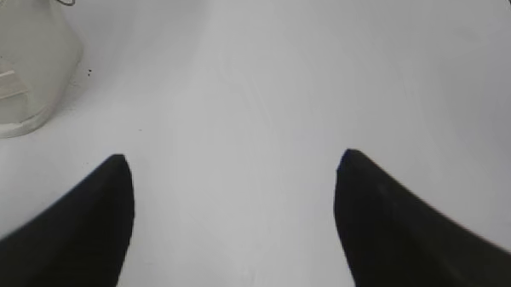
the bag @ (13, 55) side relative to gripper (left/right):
left
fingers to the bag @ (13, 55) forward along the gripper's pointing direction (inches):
8.8
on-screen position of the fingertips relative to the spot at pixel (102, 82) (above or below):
below
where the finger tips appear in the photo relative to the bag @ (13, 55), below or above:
below
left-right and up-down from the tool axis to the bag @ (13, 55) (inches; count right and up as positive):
(-6.8, -1.3)
